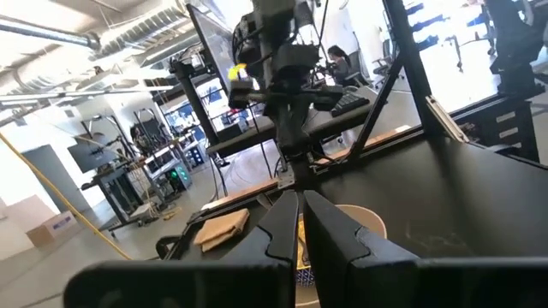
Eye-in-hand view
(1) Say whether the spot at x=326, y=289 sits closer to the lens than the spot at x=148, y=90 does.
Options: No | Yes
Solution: Yes
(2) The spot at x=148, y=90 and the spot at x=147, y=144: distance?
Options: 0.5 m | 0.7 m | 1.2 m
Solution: 1.2 m
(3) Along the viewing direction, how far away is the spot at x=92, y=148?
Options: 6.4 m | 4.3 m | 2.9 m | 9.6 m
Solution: 4.3 m
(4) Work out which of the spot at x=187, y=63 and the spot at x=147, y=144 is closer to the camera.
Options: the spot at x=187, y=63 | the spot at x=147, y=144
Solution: the spot at x=187, y=63
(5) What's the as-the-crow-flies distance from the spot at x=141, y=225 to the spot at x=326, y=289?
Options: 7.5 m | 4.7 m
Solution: 4.7 m
